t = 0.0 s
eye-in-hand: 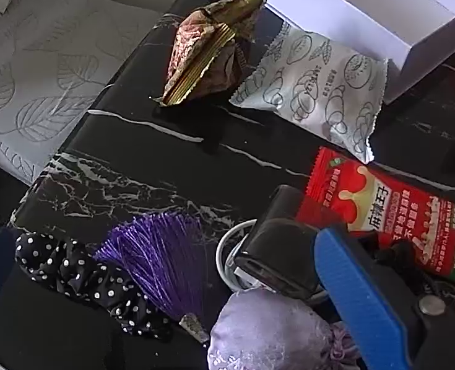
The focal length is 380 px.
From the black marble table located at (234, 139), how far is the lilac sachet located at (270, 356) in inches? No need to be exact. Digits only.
6
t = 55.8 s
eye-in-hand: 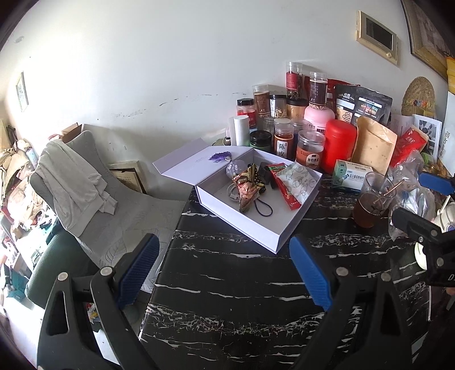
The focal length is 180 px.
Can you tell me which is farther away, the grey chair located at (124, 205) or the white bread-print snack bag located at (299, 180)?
grey chair
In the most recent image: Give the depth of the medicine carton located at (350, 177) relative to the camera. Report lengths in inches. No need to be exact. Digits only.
15
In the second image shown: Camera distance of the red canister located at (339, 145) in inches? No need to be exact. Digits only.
16
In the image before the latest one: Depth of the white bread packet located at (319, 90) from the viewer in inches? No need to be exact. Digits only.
10
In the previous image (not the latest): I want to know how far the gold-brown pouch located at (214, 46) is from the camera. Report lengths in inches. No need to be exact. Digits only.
10
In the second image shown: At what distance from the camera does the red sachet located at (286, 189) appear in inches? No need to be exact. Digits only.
16
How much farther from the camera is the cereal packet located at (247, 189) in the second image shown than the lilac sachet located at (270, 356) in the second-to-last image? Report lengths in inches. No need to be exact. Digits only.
8
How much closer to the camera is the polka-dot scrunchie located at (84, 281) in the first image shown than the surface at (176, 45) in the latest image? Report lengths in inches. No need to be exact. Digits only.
12
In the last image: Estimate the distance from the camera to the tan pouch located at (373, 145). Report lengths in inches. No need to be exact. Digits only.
14
